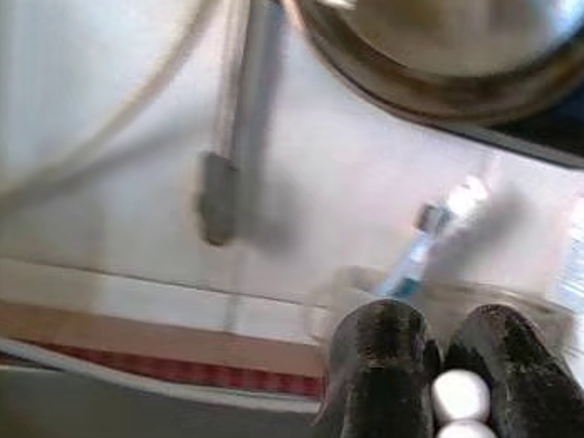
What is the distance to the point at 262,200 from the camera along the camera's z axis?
1.812 feet

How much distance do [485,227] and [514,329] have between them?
0.51 metres

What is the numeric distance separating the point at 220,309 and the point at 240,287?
0.083 feet

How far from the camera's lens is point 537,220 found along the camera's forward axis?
576mm

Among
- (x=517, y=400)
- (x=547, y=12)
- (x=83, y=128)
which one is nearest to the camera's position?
(x=517, y=400)

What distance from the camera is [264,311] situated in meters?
0.58

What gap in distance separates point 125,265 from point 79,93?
0.437 feet

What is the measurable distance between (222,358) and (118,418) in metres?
0.09

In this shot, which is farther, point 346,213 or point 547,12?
point 346,213

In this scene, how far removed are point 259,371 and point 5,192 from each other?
227 mm

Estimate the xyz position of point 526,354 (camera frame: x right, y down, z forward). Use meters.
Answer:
(0.028, 0.016, 0.078)

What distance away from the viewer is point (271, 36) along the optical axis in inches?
20.53

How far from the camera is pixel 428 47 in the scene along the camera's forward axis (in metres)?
0.47

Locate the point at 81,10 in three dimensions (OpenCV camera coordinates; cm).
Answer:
(-14.3, -14.3, 51.0)

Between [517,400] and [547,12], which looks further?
[547,12]

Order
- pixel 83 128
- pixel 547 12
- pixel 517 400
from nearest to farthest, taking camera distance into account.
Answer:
pixel 517 400 < pixel 547 12 < pixel 83 128

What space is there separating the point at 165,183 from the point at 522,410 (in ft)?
1.61

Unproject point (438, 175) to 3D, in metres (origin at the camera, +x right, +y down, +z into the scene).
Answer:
(0.122, -0.037, 0.559)

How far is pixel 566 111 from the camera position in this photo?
20.09 inches

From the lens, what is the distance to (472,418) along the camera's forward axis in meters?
0.07

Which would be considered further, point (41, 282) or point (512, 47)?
point (41, 282)

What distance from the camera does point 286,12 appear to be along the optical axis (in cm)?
51.6

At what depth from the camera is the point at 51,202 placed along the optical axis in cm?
53.9
